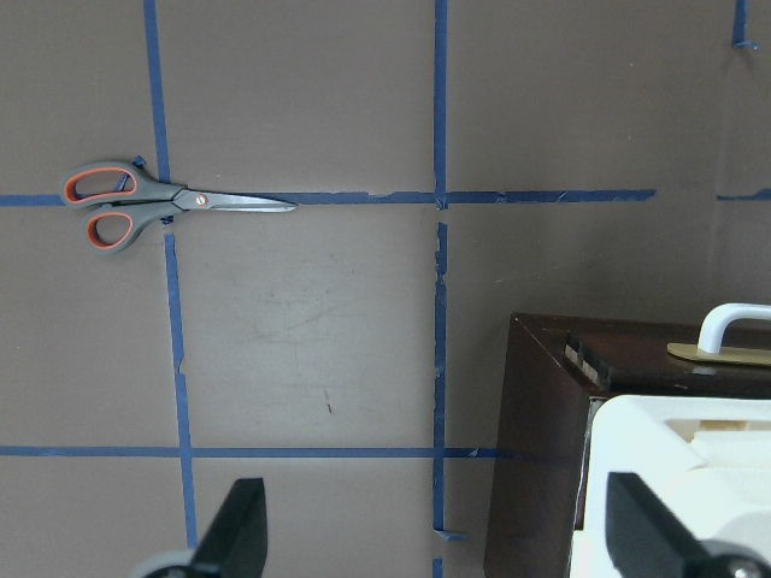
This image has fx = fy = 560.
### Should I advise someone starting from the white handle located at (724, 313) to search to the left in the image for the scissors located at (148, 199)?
yes

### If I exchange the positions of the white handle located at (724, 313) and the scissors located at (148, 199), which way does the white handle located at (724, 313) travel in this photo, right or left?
left

